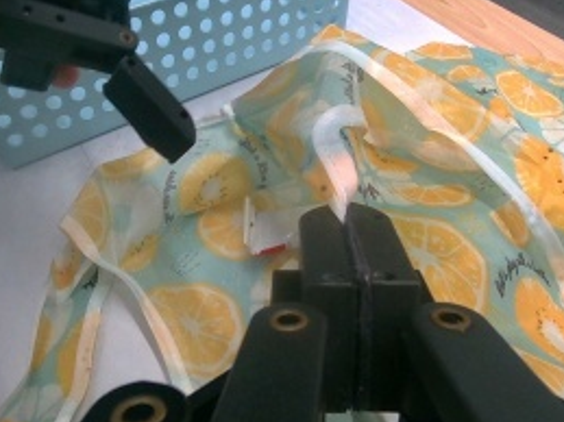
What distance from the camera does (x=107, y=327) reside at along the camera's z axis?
23.6 centimetres

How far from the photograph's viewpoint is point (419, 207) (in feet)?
0.640

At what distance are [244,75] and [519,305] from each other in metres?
0.247

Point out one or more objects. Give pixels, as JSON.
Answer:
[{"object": "bag handle", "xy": [338, 157]}]

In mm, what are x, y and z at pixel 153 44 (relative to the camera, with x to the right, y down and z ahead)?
(-79, -103, 296)

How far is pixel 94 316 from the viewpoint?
0.783 feet

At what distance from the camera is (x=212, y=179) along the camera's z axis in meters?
0.255

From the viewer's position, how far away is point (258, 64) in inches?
13.97

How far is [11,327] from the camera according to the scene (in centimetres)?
23.9

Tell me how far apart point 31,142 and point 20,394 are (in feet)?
0.510

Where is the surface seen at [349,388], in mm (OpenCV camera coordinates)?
(12, 31, 81)

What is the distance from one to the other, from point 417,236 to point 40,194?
0.227m

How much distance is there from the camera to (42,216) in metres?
0.283

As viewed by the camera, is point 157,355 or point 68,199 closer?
point 157,355

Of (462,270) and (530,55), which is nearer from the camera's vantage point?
(462,270)

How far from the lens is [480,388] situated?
56mm

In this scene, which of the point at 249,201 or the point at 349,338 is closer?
the point at 349,338

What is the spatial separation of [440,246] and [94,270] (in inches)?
6.91
